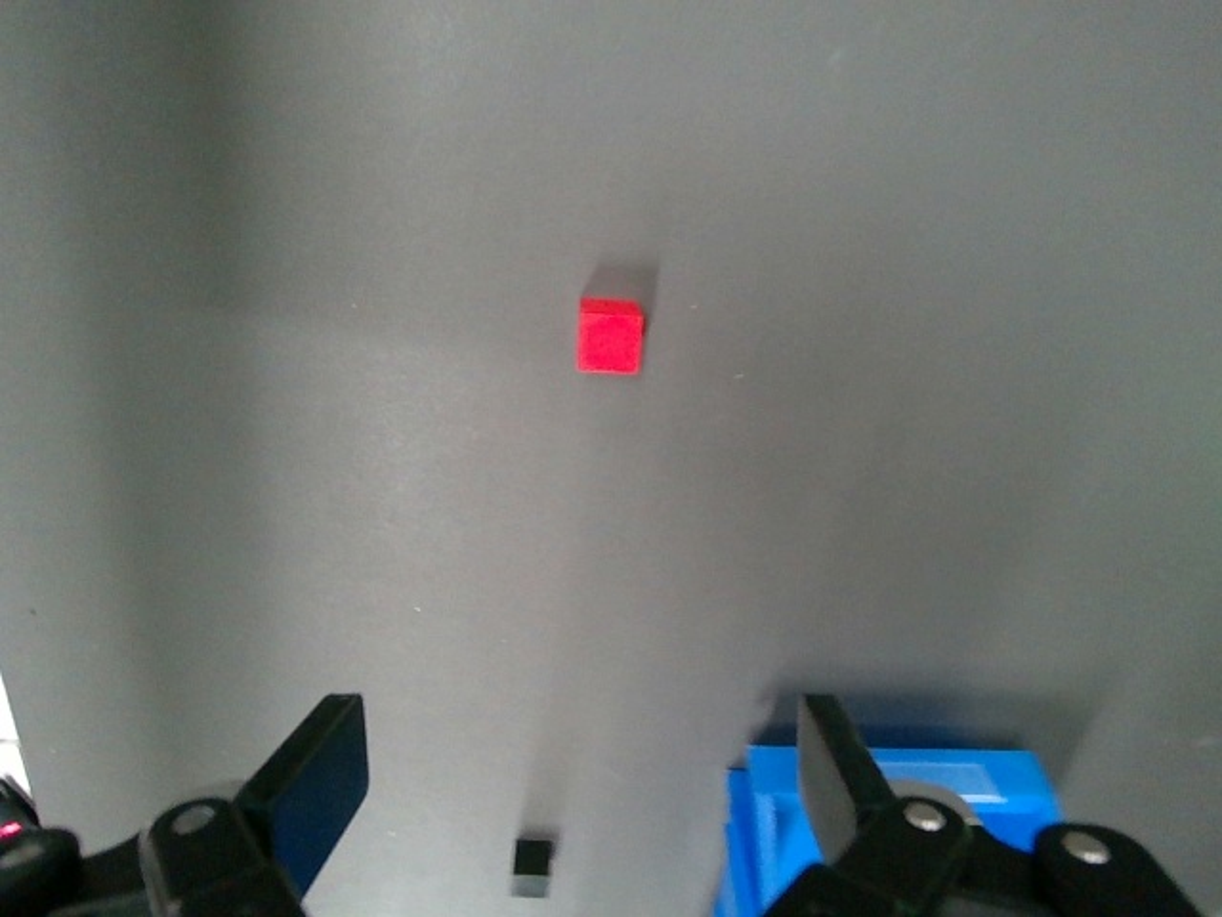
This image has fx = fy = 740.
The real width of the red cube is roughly 3.6 cm.
